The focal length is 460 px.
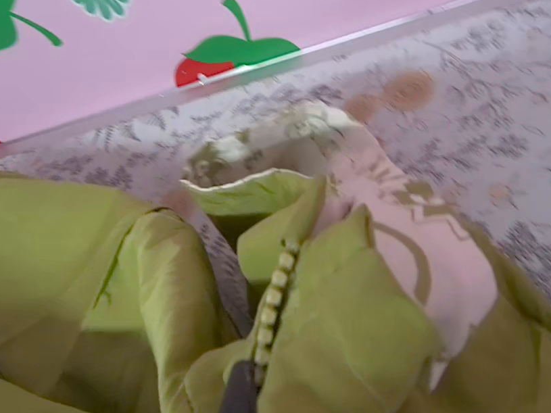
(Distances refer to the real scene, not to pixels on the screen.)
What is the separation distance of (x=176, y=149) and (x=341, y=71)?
6.77 inches

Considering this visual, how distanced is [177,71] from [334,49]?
178 millimetres

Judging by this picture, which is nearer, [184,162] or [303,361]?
[303,361]

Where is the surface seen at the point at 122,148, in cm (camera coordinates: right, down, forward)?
(-16.2, -5.9, 47.5)

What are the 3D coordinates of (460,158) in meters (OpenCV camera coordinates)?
(0.128, -0.032, 0.315)

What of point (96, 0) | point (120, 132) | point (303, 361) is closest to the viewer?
point (303, 361)

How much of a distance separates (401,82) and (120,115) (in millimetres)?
317

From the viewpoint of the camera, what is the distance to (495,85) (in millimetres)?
325

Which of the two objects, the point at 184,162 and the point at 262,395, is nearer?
the point at 262,395

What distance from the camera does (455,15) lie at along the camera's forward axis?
36.5 cm

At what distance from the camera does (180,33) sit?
436 mm

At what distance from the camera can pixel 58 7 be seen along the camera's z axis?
418mm

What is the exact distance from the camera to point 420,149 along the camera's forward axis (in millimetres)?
330

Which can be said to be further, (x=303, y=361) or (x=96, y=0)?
(x=96, y=0)

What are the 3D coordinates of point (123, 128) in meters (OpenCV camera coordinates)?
(-0.167, -0.082, 0.488)

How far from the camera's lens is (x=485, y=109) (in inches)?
12.62

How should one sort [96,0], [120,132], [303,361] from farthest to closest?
[120,132] → [96,0] → [303,361]

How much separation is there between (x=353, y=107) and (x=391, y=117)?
1.38 inches

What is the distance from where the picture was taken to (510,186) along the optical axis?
0.29 m

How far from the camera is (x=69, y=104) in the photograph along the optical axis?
535 mm

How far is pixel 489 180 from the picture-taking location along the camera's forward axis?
300 millimetres

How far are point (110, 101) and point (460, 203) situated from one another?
40.6cm
